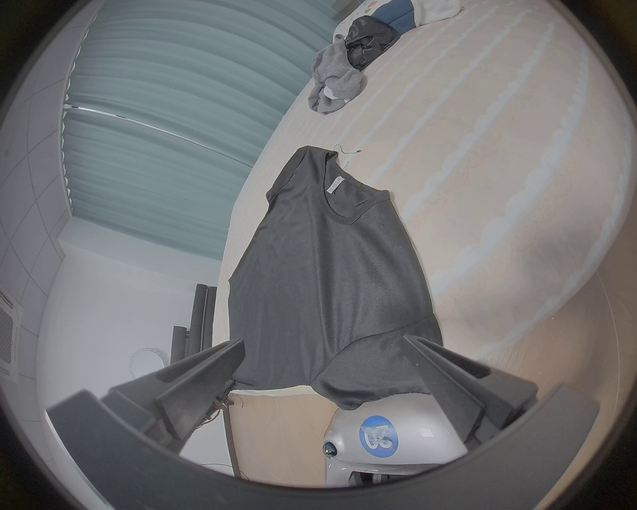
The surface at [408, 320] or the surface at [397, 176], farther from camera?
the surface at [397, 176]

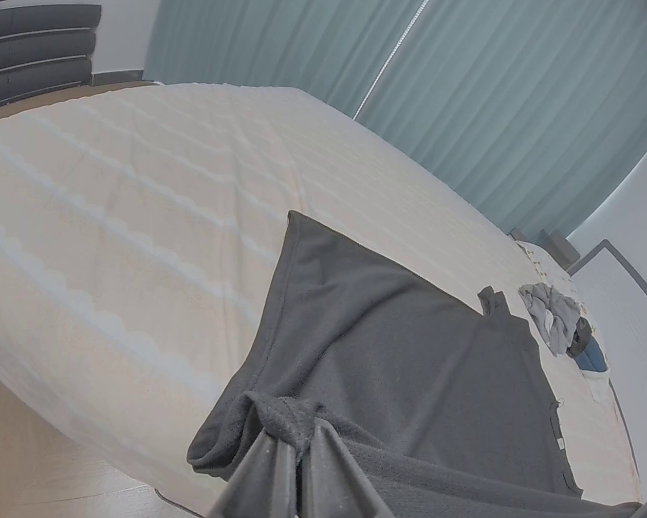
The surface at [74, 295] or the surface at [308, 268], farther from camera?
the surface at [308, 268]

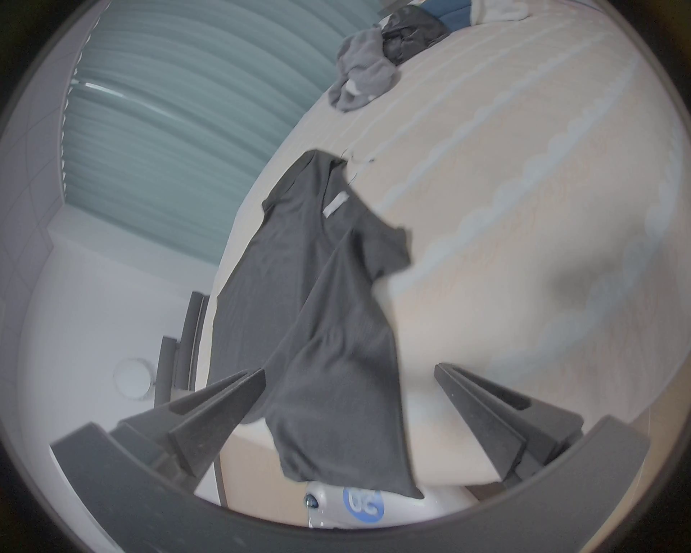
The surface at [421, 342] or the surface at [175, 232], farther from camera?
the surface at [175, 232]

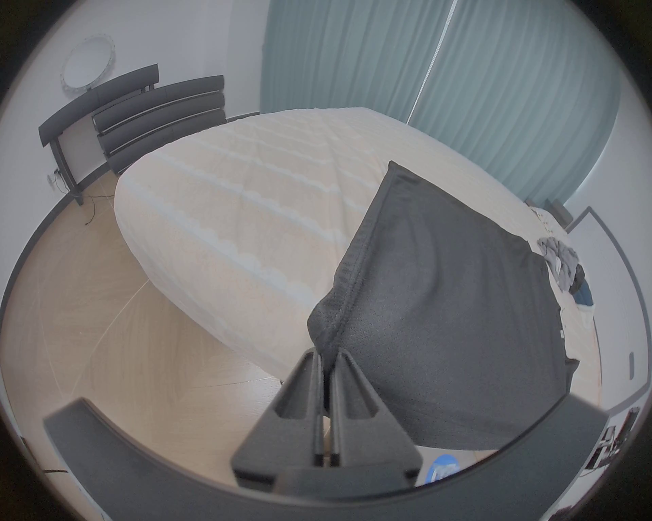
The surface at [424, 171] or the surface at [242, 231], farther from camera?
the surface at [424, 171]

